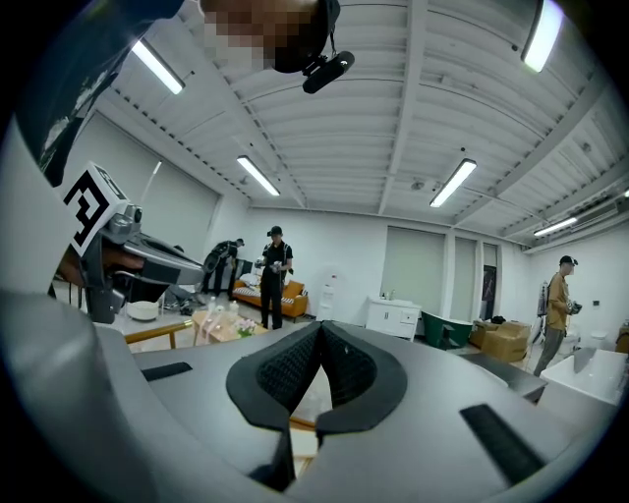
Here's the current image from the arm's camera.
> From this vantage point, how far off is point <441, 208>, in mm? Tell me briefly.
Measured from the camera, point <441, 208> is 2596 millimeters away.
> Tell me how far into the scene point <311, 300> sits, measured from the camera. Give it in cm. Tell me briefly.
Relative to the camera, point <311, 300> sits at a depth of 332.2 centimeters.
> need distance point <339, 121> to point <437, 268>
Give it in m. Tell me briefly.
As the crow flies, point <339, 121> to point <437, 268> is 3.462 meters.
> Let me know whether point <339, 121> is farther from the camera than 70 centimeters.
Yep.
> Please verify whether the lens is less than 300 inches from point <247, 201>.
Yep.
